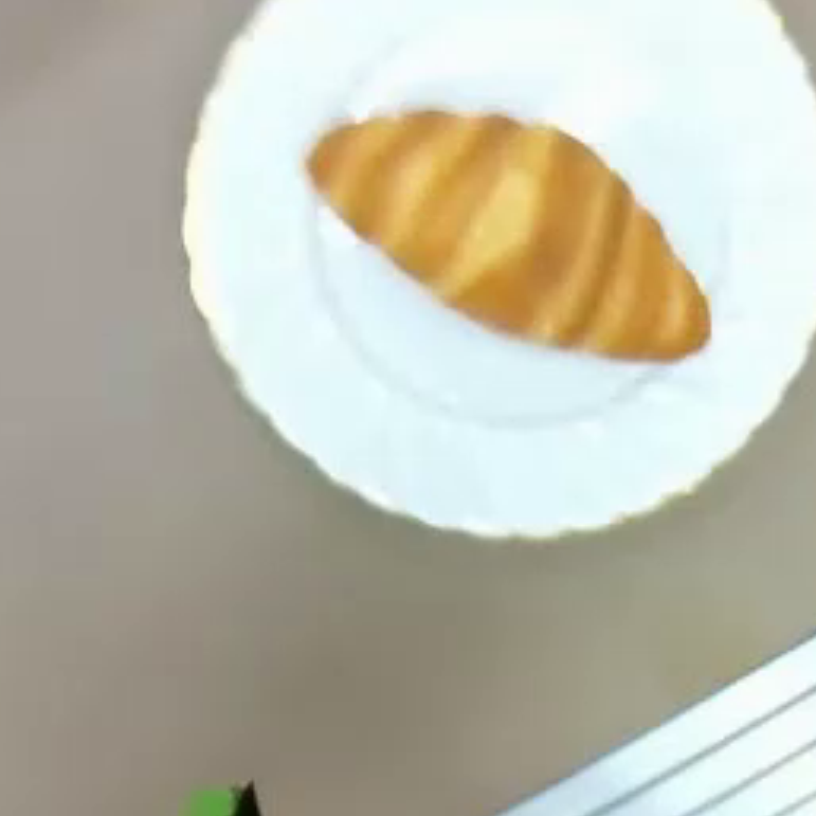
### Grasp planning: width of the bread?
My estimate is 66 millimeters.

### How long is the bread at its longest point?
It's about 130 millimeters long.

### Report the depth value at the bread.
Around 350 millimeters.

